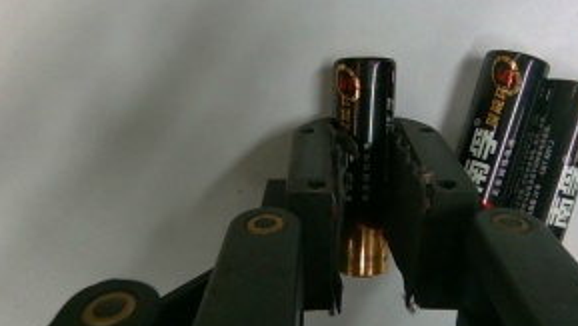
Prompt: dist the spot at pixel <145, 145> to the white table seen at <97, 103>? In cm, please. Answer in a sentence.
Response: In the real scene, the spot at pixel <145, 145> and the white table seen at <97, 103> are separated by 1.6 cm, point to point.

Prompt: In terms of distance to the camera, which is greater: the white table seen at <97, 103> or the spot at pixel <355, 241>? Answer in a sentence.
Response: Of the two, the white table seen at <97, 103> and the spot at pixel <355, 241>, the farther is the white table seen at <97, 103>.

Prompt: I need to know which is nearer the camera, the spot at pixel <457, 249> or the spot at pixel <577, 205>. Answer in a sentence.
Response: Looking at the spot at pixel <457, 249> and the spot at pixel <577, 205>, what sits nearer the lens is the spot at pixel <457, 249>.

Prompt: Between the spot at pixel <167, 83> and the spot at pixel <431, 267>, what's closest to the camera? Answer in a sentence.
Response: Comparing the spot at pixel <167, 83> and the spot at pixel <431, 267>, the smaller distance from the camera belongs to the spot at pixel <431, 267>.

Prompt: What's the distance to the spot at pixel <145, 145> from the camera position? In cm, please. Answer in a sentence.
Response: The camera's distance to the spot at pixel <145, 145> comes out to 11.4 cm.

